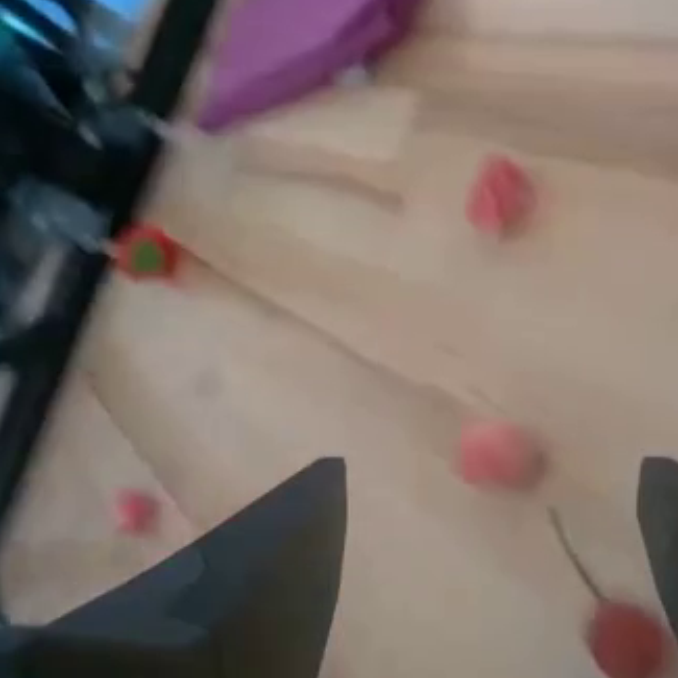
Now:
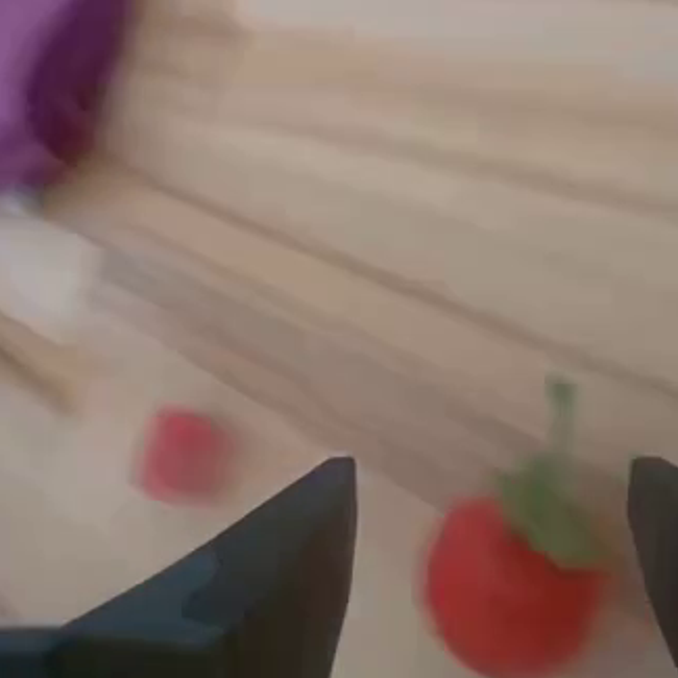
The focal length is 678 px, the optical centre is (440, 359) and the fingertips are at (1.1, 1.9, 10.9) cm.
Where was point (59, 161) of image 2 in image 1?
[396, 32]
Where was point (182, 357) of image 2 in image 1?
[491, 143]
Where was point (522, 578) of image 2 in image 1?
out of view
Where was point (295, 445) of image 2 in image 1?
[590, 174]
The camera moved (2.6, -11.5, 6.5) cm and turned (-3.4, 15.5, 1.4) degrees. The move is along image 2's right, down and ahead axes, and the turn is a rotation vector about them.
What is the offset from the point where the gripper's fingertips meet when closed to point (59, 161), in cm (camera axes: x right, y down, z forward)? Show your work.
In image 1: (396, 32)
Lens distortion: small
Without the rotation = (396, 32) rotated by (3.4, -15.5, -1.4) degrees = (189, -37)
Parallax in y = -37 - 161 = -198 px
Pixels from centre = -37 - 359 = -396 px
Depth = (focal length * move down - pixels from centre * move ahead) / parallax = (678 * (-11.5) - (-396) * 6.5) / (-198) = (-7797 - (-2574)) / (-198) = -5223 / (-198) = 26.4 cm
Right of the camera ~ -15.0 cm
Down from the camera ~ -7.8 cm
From the fingertips = (right, down, depth) - fingertips = (-15.0, -7.8, 26.4) - (1.1, 1.9, 10.9) = (-16.1, -9.7, 15.5) cm
Between the fingers? no
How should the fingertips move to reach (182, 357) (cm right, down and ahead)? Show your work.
In image 1: (491, 143)
Lens distortion: small
Without the rotation = (491, 143) rotated by (3.4, -15.5, -1.4) degrees = (299, 94)
Parallax in y = 94 - 357 = -263 px
Pixels from centre = 94 - 359 = -265 px
Depth = (focal length * move down - pixels from centre * move ahead) / parallax = (678 * (-11.5) - (-265) * 6.5) / (-263) = (-7797 - (-1722.5)) / (-263) = -6074.5 / (-263) = 23.1 cm
Right of the camera = (x - centre x) * depth / focal length = (182 - 440) * 23.1 / 678 = -8.8 cm
Down from the camera = (y - centre y) * depth / focal length = (357 - 359) * 23.1 / 678 = -0.1 cm
From the fingertips = (right, down, depth) - fingertips = (-8.8, -0.1, 23.1) - (1.1, 1.9, 10.9) = (-9.9, -2.0, 12.2) cm
Between the fingers? no
